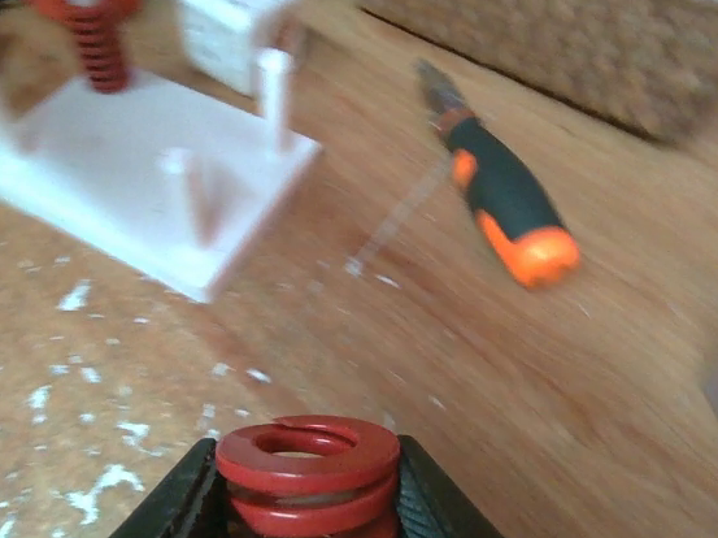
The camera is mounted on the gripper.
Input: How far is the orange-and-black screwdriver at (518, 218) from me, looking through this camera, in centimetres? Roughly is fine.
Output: I'd say 25 cm.
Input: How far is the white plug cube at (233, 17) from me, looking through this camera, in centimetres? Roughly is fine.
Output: I'd say 29 cm.
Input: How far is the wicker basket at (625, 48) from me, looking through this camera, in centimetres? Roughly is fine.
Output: I'd say 30 cm.
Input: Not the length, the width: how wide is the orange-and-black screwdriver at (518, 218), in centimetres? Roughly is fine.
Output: I'd put it at 3 cm.
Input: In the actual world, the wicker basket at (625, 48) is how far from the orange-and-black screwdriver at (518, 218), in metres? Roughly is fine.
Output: Roughly 0.15 m.
